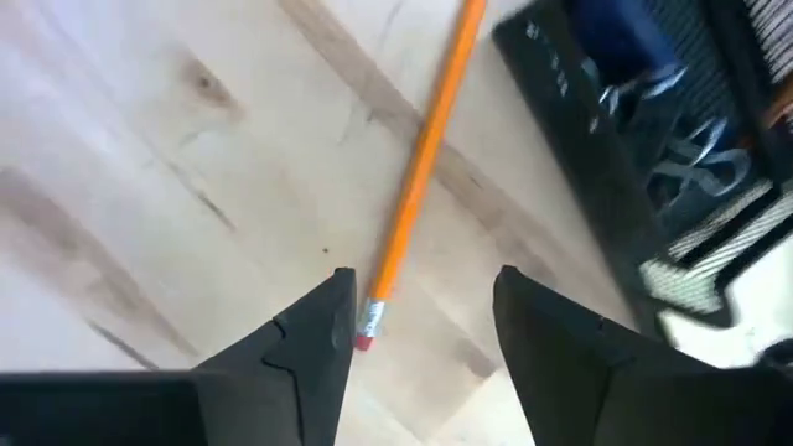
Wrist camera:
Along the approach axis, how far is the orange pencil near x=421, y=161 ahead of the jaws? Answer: 5.5 cm
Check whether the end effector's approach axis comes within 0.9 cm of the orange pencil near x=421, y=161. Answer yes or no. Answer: no
